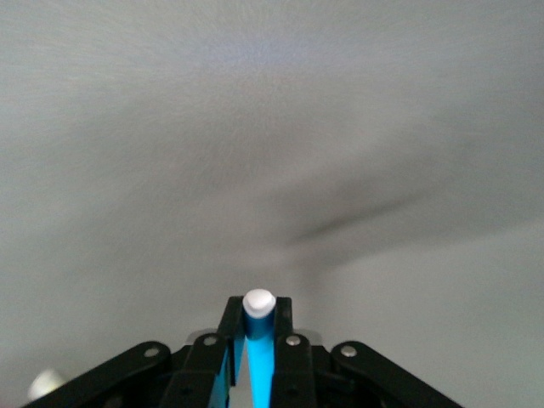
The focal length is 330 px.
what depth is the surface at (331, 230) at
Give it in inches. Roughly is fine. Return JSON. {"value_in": 7}
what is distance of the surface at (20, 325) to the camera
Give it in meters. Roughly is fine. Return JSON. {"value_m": 0.22}
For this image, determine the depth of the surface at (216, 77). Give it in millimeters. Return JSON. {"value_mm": 141}
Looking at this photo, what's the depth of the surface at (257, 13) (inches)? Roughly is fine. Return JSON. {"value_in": 5}
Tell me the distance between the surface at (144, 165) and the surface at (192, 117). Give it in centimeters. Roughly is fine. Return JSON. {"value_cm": 4}
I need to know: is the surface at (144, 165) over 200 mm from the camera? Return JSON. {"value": false}
